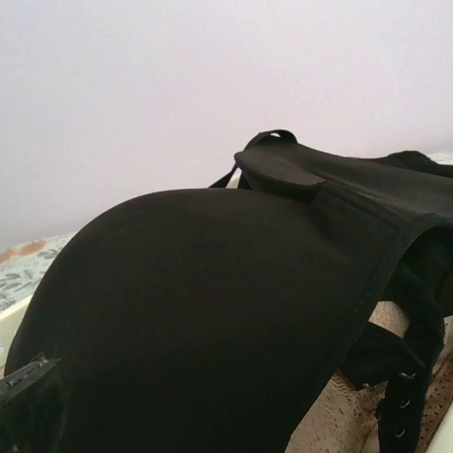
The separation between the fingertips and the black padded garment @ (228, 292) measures 4.4 cm.
